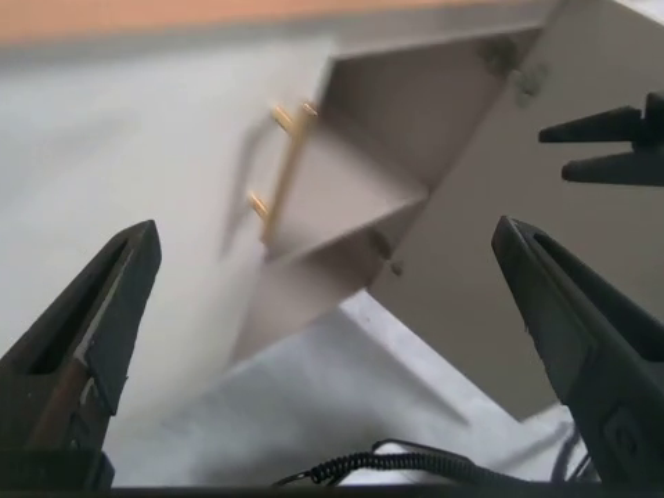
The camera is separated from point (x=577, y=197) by 25 inches.
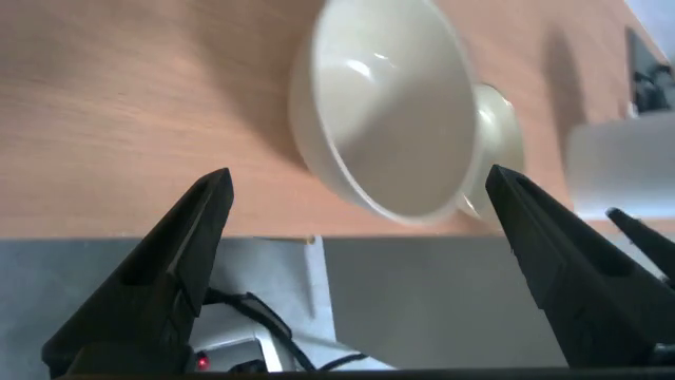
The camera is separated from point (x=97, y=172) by 6 inches.
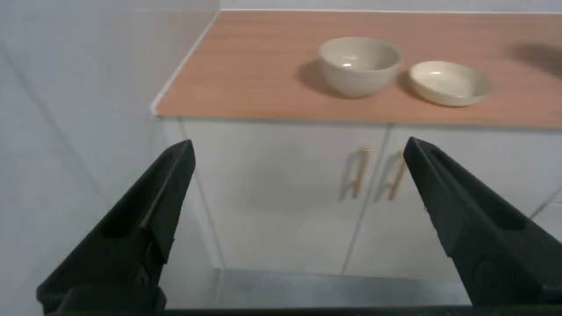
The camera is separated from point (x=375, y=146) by 20 inches.
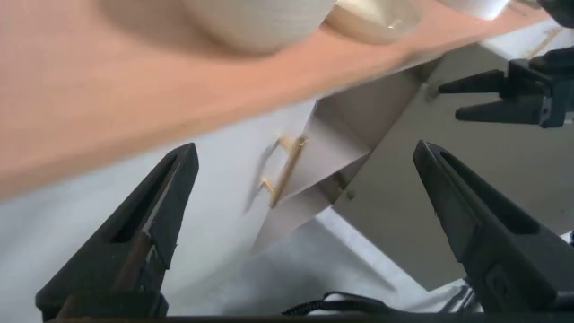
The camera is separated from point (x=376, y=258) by 42 inches.
